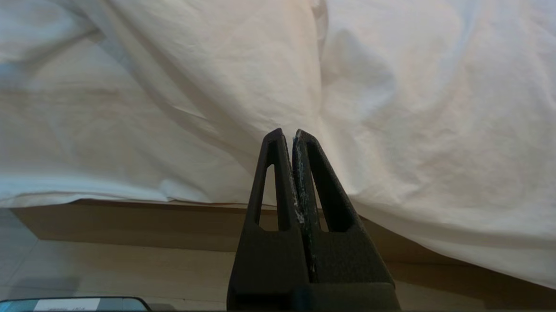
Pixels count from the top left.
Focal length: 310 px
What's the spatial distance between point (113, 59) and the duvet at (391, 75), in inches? 14.7 in.
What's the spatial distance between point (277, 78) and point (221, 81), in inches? 2.3 in.
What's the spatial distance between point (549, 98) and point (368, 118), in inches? 8.5 in.
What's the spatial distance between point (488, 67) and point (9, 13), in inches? 24.8 in.
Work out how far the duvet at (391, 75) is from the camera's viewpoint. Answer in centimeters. 33.8 cm.
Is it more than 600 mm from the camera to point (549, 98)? No.
